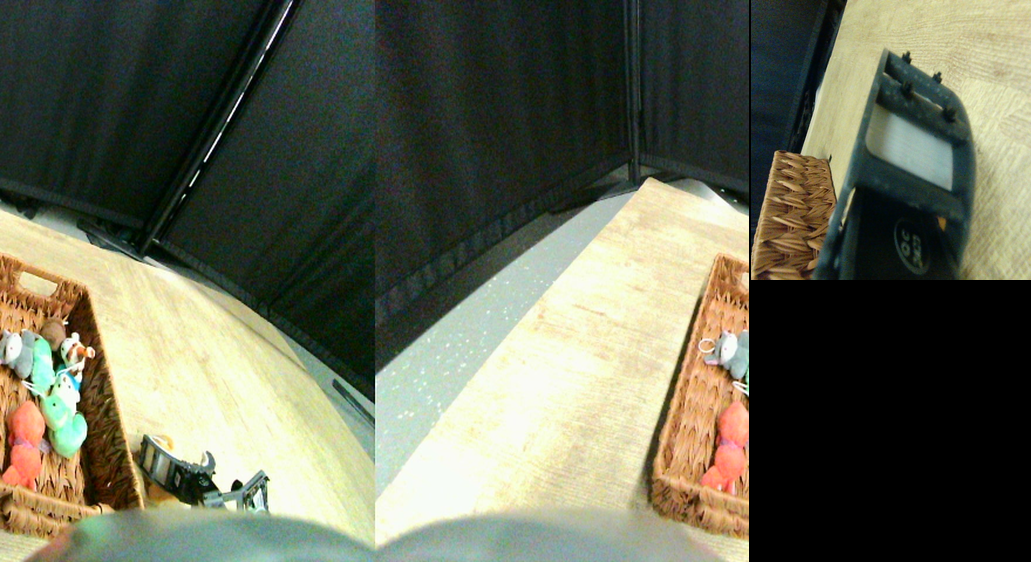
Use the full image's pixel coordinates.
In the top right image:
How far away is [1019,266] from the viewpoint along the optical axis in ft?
0.228

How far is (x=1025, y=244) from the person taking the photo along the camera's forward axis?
0.070 metres

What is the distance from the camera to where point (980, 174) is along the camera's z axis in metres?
0.089

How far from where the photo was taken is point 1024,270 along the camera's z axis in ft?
0.223
